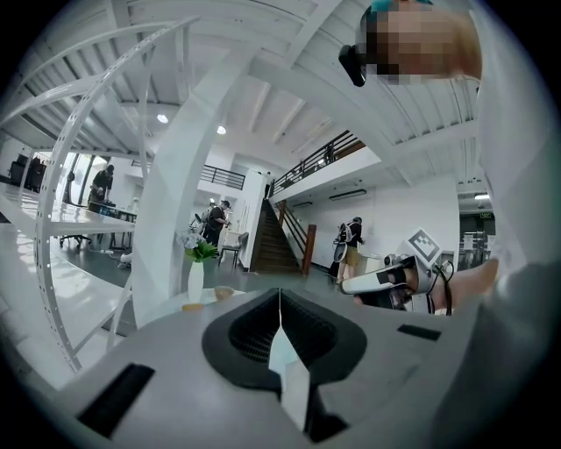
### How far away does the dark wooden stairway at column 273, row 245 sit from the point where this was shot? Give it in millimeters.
Roughly 3553mm.

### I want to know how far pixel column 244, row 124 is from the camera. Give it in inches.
198.6in, roughly.

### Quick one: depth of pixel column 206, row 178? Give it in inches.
Roughly 201.0in from the viewpoint.

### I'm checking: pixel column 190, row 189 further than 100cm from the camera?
no

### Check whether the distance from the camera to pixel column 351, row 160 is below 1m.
no

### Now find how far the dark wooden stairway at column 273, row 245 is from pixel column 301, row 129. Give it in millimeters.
approx 4737mm

